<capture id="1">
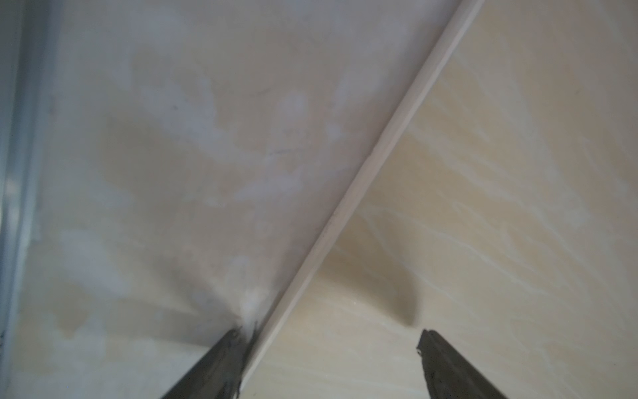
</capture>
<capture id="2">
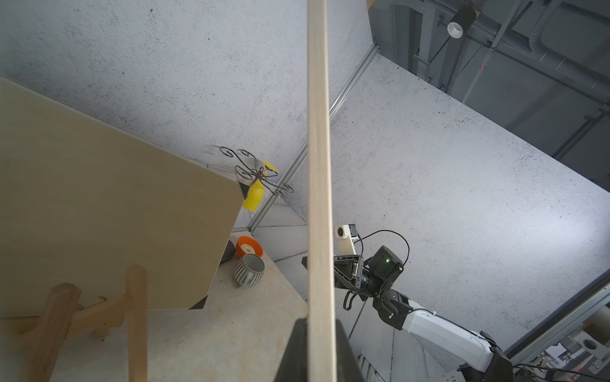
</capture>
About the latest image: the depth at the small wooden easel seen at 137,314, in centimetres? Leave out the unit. 28.8
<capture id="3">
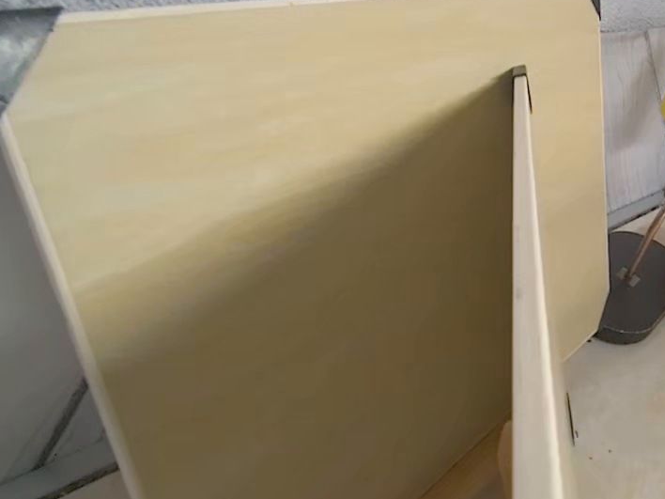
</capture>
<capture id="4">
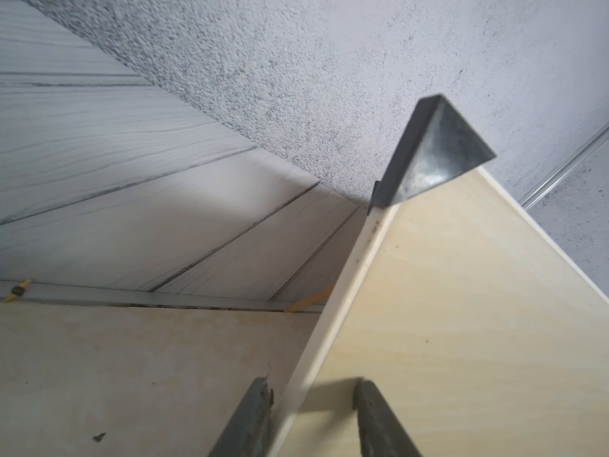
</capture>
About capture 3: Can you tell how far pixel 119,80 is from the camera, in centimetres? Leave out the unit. 25.2
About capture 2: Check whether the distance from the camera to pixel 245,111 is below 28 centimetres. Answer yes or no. no
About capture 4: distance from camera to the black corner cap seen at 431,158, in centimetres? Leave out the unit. 7.3
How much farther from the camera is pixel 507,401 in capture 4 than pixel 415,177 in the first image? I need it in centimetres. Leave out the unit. 4.9
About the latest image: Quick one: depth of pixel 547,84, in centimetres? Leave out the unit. 51.4
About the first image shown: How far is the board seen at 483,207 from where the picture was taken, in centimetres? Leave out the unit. 9.2
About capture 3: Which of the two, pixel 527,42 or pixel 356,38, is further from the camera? pixel 527,42
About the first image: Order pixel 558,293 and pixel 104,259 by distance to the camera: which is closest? pixel 104,259
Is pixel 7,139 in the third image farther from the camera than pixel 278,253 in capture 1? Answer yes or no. yes
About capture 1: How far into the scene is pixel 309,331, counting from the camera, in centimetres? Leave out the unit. 9.4
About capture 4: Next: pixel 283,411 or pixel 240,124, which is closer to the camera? pixel 283,411
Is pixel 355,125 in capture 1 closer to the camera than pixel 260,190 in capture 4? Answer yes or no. yes
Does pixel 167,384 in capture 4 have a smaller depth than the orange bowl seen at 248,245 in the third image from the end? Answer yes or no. yes
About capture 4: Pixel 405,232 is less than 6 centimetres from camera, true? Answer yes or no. no
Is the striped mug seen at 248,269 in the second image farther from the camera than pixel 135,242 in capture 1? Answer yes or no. yes
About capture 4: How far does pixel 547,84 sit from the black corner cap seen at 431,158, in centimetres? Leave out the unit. 67.2
